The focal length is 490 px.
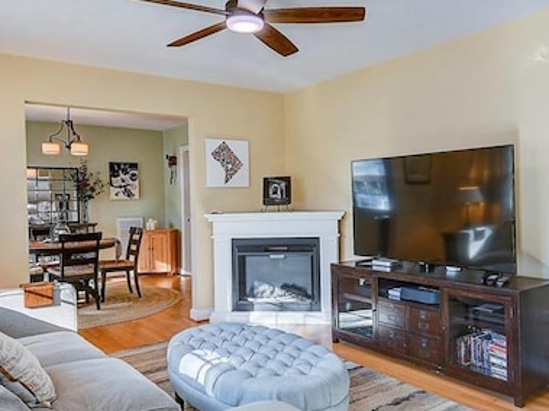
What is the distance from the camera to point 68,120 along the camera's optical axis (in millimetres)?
6680

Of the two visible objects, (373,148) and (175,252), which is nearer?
(373,148)

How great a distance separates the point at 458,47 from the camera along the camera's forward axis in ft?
12.1

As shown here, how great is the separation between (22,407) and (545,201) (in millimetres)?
3118

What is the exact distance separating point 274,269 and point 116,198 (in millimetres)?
4433

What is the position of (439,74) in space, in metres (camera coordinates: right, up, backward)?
(1.33, 1.06, -3.87)

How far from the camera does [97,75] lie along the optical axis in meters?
4.55

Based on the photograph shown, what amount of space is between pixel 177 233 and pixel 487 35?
6048mm

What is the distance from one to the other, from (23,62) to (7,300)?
206 cm

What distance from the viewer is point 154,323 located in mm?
5012

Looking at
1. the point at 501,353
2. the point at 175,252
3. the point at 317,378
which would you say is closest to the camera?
the point at 317,378

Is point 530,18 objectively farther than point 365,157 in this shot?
No

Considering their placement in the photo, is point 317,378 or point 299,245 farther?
point 299,245

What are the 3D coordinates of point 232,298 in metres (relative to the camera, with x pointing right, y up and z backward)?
(-0.41, -0.94, -5.03)

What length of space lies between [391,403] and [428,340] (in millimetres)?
590

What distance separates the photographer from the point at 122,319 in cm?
521

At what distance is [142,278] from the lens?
781cm

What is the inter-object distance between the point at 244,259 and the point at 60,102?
2214 mm

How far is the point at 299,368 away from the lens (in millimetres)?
2354

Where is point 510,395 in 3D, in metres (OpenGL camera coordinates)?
(1.40, -1.13, -2.86)

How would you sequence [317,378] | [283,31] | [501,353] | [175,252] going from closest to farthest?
1. [317,378]
2. [501,353]
3. [283,31]
4. [175,252]

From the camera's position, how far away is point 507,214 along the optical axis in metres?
3.03

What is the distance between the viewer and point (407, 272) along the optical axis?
3553 mm
